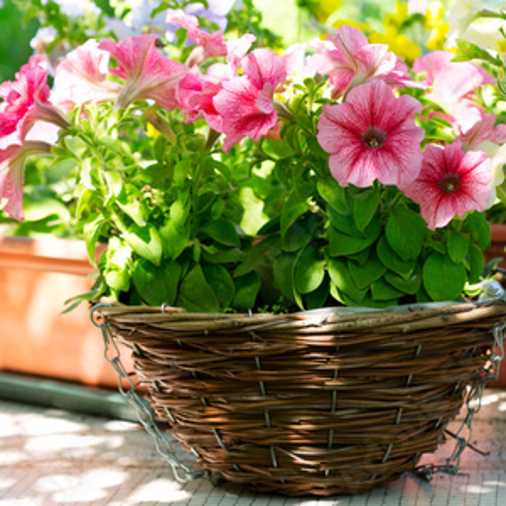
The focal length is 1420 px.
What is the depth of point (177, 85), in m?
1.05
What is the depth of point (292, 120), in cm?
104.1
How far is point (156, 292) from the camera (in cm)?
104.3
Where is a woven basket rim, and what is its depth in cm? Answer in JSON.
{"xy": [328, 314], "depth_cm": 99.5}
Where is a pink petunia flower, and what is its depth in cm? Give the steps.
Location: (371, 137)
Edges: (321, 118), (420, 154)
Span in the image = sqrt((420 - 321)^2 + (154 - 118)^2) = 105 px
Physical span: about 7.5 cm
Depth = focal length * physical span / span in the image = 1420 * 7.5 / 105 = 101.4 cm
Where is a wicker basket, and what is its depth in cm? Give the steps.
Location: (314, 387)
Edges: (149, 393), (483, 376)
Span in the image = sqrt((483 - 149)^2 + (393 - 376)^2) = 334 px
Physical span: about 24.1 cm
Depth = focal length * physical span / span in the image = 1420 * 24.1 / 334 = 102.5 cm
